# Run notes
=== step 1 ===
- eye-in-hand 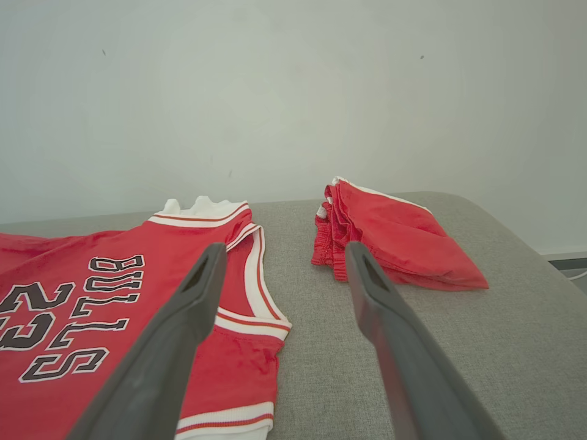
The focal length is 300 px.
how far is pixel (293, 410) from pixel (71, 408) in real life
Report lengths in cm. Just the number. 16.5
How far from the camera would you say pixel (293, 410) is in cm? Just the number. 21.6
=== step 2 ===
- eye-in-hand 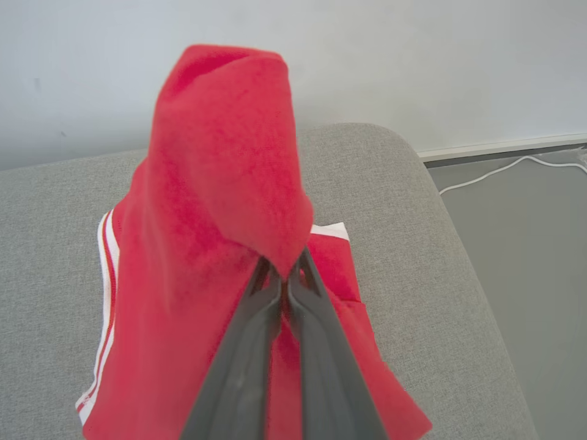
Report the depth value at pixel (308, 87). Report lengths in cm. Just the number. 39.6
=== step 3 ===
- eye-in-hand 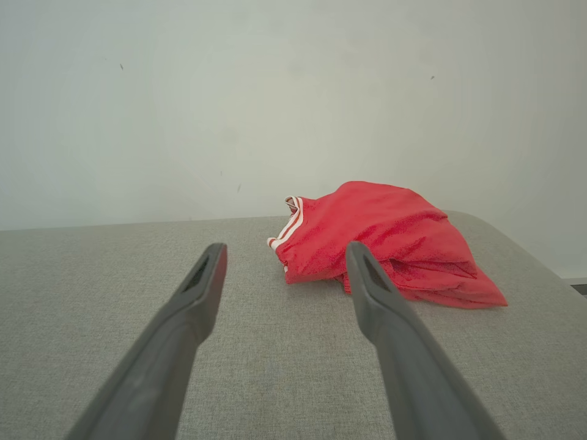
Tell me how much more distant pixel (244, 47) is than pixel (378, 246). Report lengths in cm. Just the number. 23.4
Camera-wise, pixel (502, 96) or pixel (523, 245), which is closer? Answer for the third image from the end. pixel (523, 245)
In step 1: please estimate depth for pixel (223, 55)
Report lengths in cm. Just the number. 51.5
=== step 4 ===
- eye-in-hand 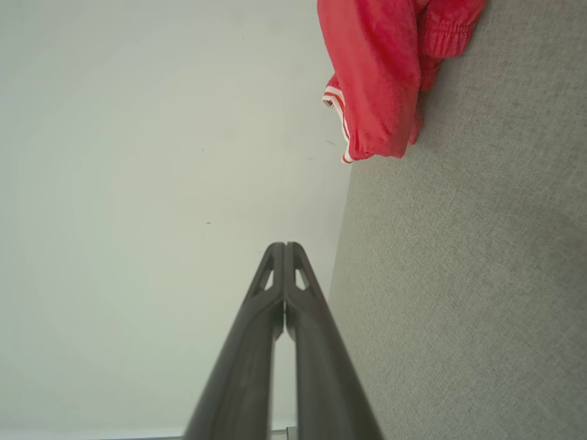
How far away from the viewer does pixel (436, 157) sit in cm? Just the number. 19.5
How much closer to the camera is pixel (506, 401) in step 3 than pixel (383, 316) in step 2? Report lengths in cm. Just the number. 6.4
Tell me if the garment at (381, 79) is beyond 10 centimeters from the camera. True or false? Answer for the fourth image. True
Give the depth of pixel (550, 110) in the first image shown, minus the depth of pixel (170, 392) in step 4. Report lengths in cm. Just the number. -18.7
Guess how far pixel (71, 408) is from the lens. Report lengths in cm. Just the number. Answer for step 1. 21.6
